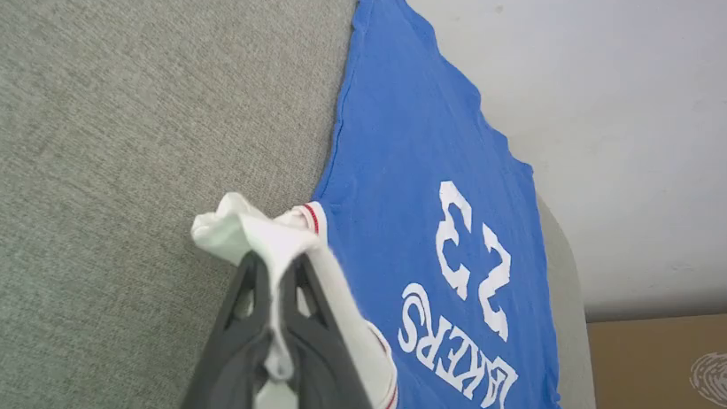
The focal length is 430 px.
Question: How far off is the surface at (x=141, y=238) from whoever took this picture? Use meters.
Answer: It's 0.15 meters away.

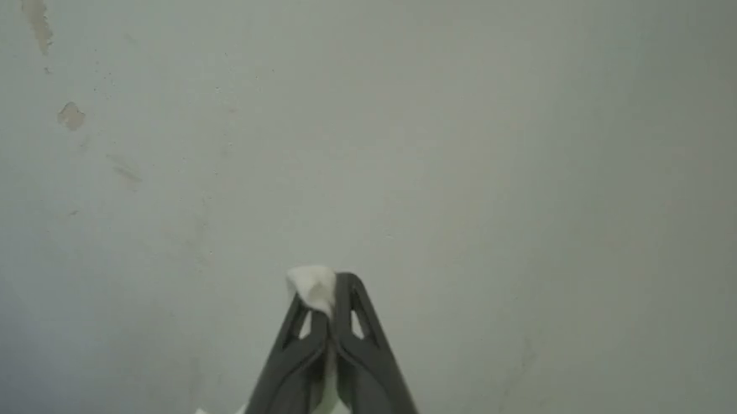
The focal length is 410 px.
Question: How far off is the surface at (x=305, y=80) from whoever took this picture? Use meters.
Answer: It's 0.25 meters away.

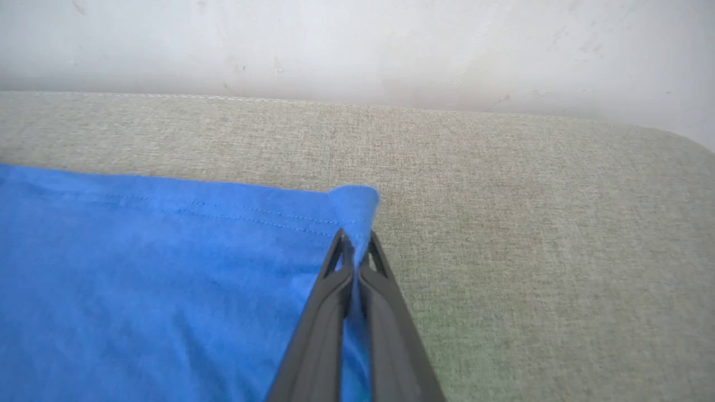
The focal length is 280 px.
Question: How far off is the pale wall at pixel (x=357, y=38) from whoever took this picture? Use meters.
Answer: It's 0.24 meters away.

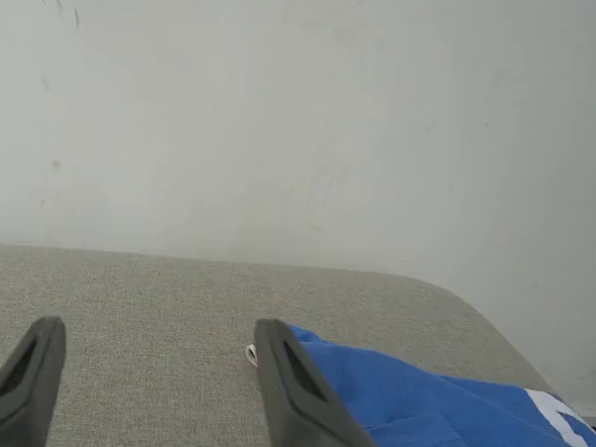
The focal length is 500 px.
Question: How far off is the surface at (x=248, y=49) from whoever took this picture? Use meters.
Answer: It's 0.54 meters away.

